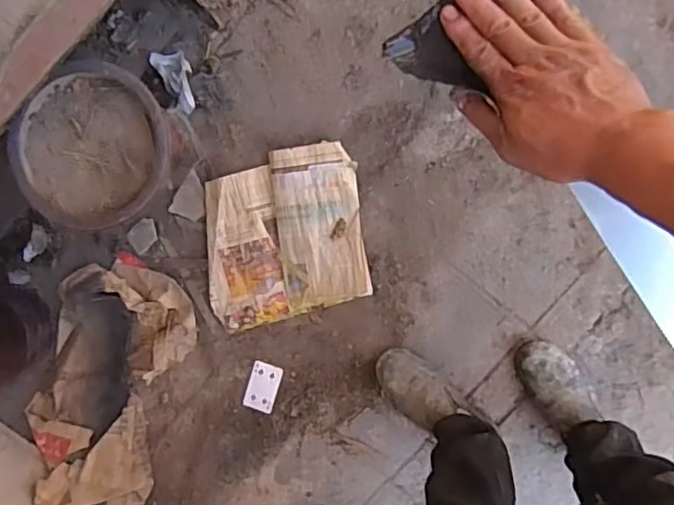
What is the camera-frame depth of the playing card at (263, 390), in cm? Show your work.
Edge pixels: (271, 364), (256, 410)
Actual span across the view ≈ 10.0 cm
Span in pixels = sqrt((271 - 256)^2 + (410 - 364)^2) = 48 px
Focal length ≈ 620 px
Distance from the camera = focal length * actual span / span in pixels = 620 * 10.0 / 48 = 129.2 cm
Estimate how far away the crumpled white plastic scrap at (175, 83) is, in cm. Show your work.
Edge pixels: (153, 52), (190, 115)
Actual span across the view ≈ 14.3 cm
Span in pixels = sqrt((190 - 153)^2 + (115 - 52)^2) = 73 px
Distance from the camera = focal length * actual span / span in pixels = 620 * 14.3 / 73 = 121.5 cm
